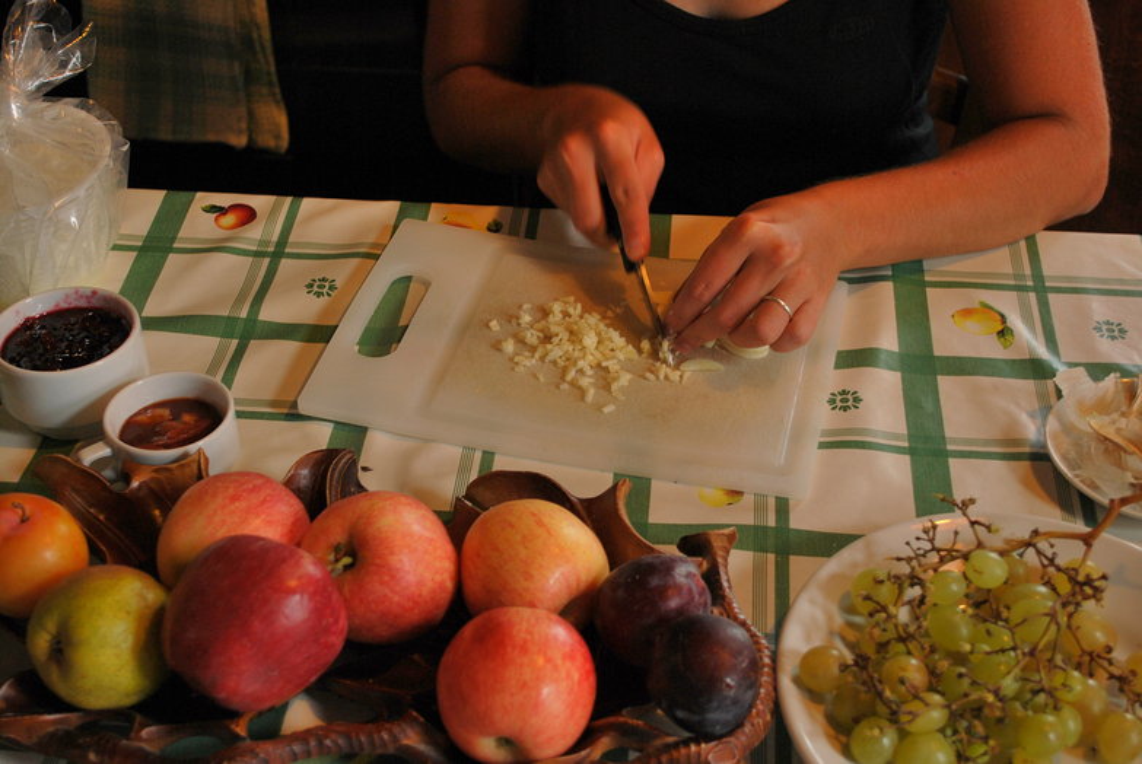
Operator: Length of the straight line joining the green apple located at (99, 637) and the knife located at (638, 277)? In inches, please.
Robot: 17.0 in
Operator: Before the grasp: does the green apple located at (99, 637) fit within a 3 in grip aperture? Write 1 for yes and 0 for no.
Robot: 1
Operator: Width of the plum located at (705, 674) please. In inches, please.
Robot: 1.9 in
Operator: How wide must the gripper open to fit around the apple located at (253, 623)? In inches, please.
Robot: 3.1 in
